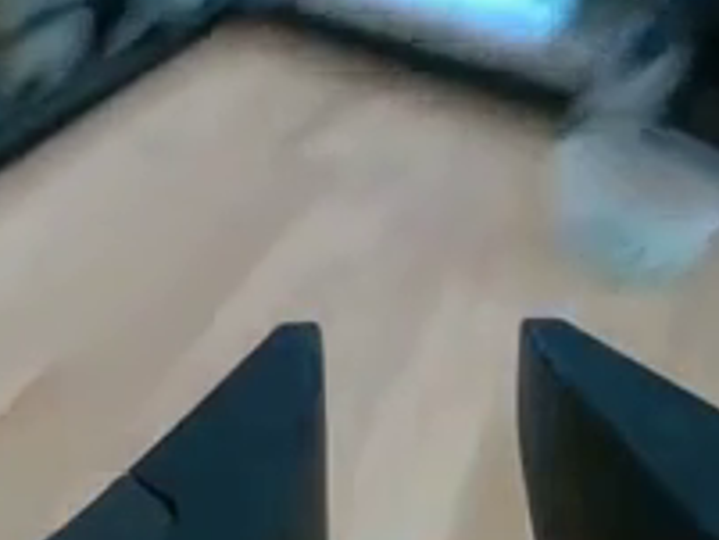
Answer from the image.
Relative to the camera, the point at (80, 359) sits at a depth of 20.3 inches.
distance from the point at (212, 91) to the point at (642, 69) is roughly 11.7 inches
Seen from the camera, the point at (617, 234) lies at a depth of 25.4 inches.
